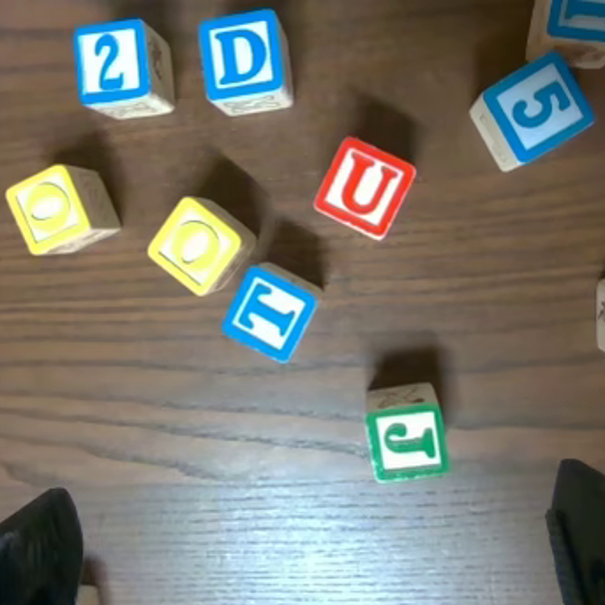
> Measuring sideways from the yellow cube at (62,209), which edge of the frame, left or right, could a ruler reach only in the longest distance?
right
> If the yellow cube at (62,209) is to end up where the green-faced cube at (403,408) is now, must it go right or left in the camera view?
right
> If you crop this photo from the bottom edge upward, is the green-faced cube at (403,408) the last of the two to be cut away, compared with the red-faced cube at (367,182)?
no
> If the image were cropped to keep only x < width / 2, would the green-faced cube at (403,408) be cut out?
yes
